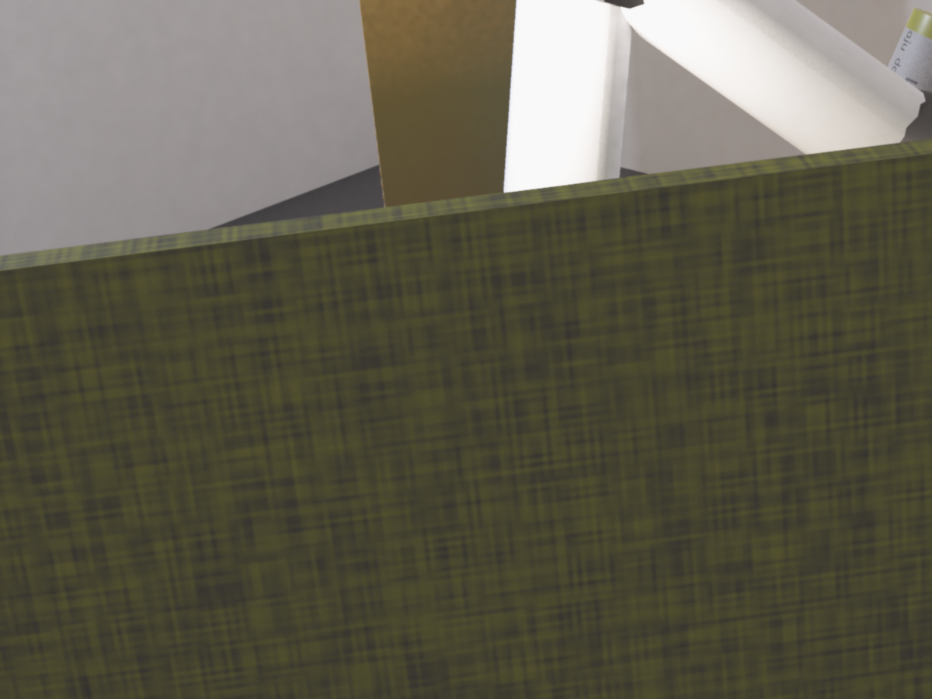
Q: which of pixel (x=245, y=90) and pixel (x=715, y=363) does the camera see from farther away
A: pixel (x=245, y=90)
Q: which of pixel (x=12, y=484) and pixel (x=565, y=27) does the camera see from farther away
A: pixel (x=565, y=27)
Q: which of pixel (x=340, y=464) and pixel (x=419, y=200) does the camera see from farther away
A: pixel (x=419, y=200)
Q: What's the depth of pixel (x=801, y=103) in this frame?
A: 4.3 ft
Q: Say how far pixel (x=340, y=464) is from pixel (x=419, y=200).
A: 6.5 ft
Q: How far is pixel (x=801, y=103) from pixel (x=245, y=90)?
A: 11.1 ft
